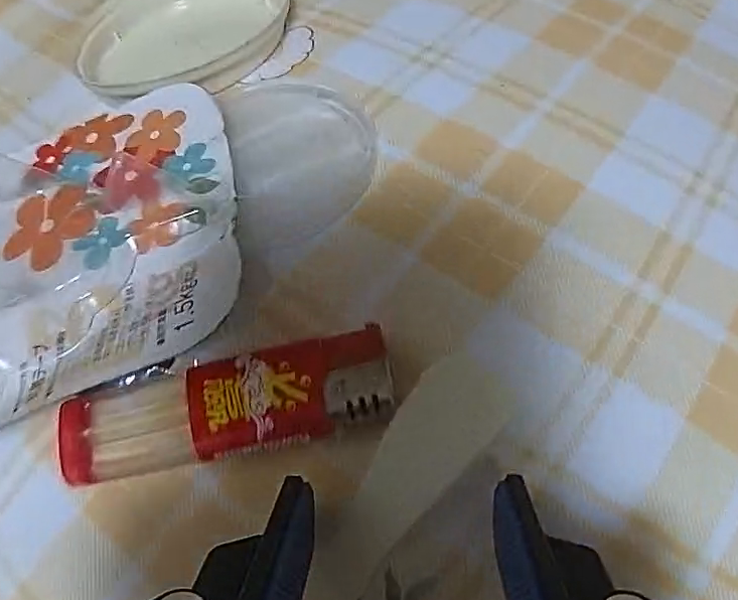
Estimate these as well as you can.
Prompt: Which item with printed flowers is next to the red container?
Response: The white package with printed flowers is next to the red container.

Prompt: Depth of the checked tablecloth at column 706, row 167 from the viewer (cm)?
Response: around 17 cm

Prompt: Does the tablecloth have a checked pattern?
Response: Yes, the tablecloth is checked.

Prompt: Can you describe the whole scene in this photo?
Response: Several small items lie on a checked tablecloth in yellow, white and tan, including a red container with a clear section, a flower-patterned package, a pale flat strip and round dish-like pieces. Two dark gripper fingers reach in from the bottom edge.

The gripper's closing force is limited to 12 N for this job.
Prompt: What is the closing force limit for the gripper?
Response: 12 N

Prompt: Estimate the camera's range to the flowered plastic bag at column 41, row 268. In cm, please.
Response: around 16 cm

